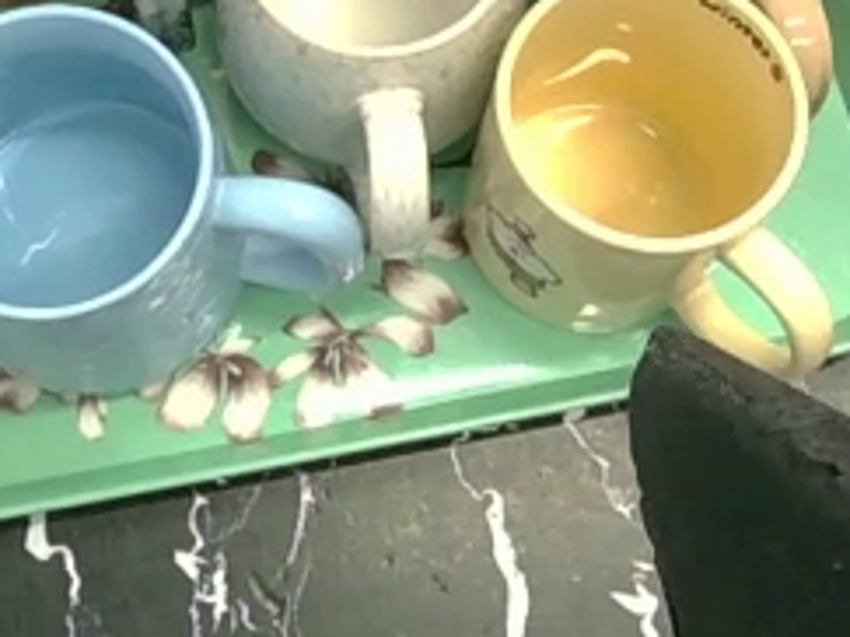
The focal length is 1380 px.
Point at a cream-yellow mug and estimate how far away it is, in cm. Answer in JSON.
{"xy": [645, 138], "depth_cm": 42.9}
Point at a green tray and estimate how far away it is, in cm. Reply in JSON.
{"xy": [411, 355], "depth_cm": 43.5}
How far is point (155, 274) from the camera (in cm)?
36.2
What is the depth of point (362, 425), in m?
0.427
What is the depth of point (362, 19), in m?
0.436
